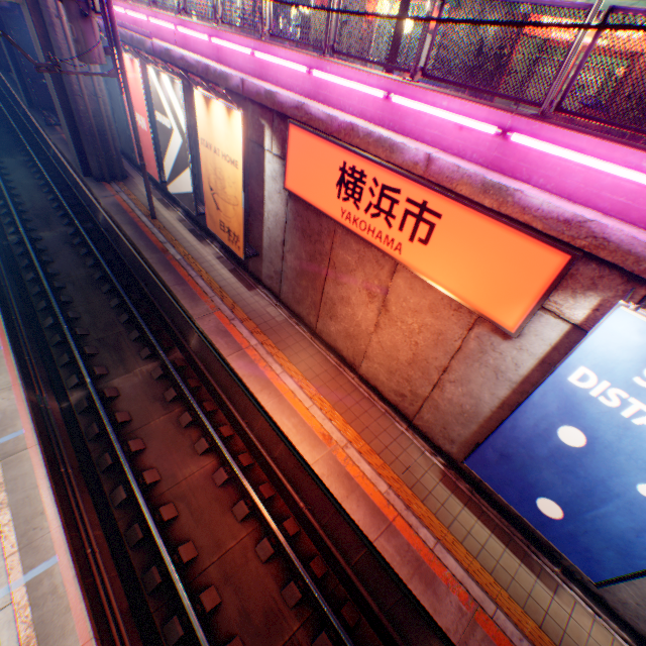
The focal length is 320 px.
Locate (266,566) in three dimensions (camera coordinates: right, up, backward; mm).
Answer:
(-1231, -5357, -7098)

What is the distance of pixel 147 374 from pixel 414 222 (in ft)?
29.6

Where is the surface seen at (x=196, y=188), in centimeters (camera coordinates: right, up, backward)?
(-527, 561, -1345)

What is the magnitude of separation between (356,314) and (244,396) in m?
4.05

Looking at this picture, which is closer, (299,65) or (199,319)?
(299,65)

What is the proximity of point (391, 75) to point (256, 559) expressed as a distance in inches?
436

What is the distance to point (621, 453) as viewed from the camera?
14.7 ft

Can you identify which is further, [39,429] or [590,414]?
[39,429]

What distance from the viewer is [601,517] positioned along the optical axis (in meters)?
5.03

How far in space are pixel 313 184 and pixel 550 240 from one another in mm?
5271

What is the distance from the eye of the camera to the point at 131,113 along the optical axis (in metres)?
11.9

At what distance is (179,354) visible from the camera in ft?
35.9

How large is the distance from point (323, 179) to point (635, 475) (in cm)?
765

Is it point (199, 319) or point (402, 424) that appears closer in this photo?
point (402, 424)

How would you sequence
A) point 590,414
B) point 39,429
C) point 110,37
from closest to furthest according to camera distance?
point 590,414, point 39,429, point 110,37

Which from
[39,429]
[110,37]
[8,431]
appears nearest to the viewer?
[8,431]

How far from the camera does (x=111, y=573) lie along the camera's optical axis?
6.50m

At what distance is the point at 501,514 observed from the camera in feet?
24.0

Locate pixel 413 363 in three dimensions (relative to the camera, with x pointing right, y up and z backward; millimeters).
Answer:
(2174, -984, -7773)

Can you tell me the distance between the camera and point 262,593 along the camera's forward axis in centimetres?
677

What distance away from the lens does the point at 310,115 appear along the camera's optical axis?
23.3ft

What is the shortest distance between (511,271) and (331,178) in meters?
4.35

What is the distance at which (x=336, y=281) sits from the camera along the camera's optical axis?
8859 mm
